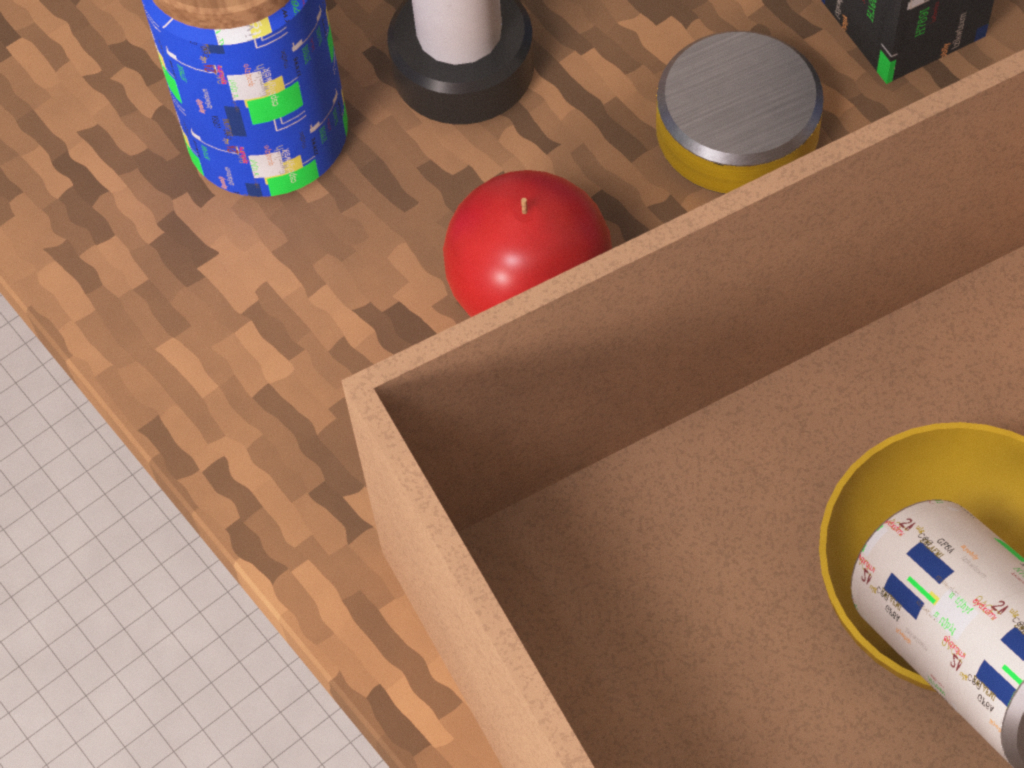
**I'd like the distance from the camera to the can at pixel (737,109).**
~1.08 metres

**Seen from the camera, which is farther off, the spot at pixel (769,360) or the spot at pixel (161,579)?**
The spot at pixel (161,579)

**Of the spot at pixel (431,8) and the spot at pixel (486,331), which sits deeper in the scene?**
The spot at pixel (431,8)

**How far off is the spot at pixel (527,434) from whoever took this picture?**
~0.96 metres

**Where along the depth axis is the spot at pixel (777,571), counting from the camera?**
~0.99 metres

